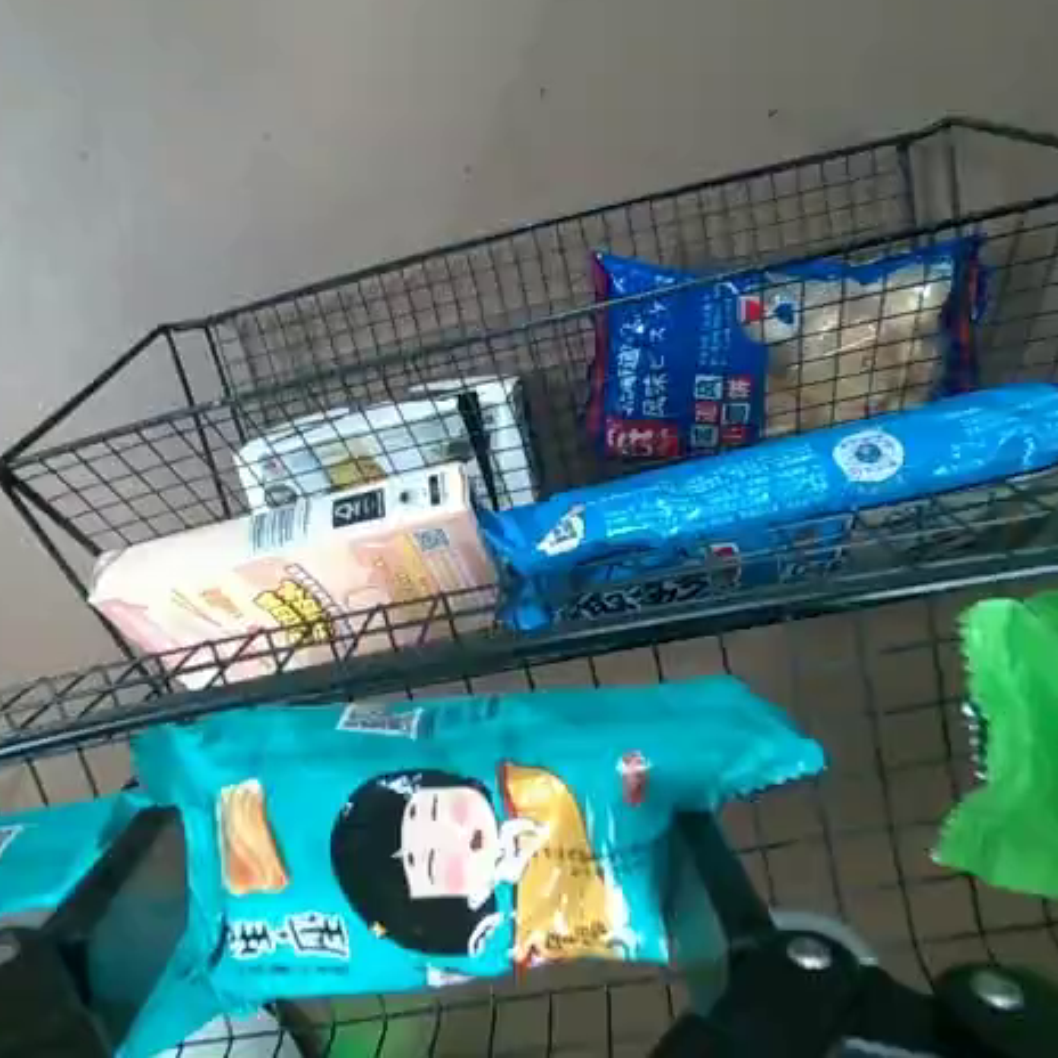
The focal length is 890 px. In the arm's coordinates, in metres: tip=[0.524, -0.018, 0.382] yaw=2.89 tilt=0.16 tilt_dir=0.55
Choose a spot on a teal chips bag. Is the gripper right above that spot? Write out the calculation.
Teal chips bag: pixel (477, 842)
Where the gripper would land: (431, 823)
Offset right in the picture ≈ 0.010 m
Offset up in the picture ≈ 0.005 m, ignoring height (the point only appears below the landing spot because of the viewpoint)
Picture right, in the arm's axes = (cos(yaw), sin(yaw)) = (cos(2.89), sin(2.89)) = (-0.969, 0.249)
Picture up, in the arm's axes = (-sin(yaw), cos(yaw)) = (-0.249, -0.969)
Move = offset right × picture right + offset up × picture up = 0.010 × (-0.969, 0.249) + 0.005 × (-0.249, -0.969) = (-0.011, -0.002) m
New position = tip + move = (0.524, -0.018) + (-0.011, -0.002) = (0.513, -0.020) m
Distance to move = √((-0.011)² + (-0.002)²) = 0.011 m
Lined up (within 0.02 m)? 0.011 < 0.02, so yes
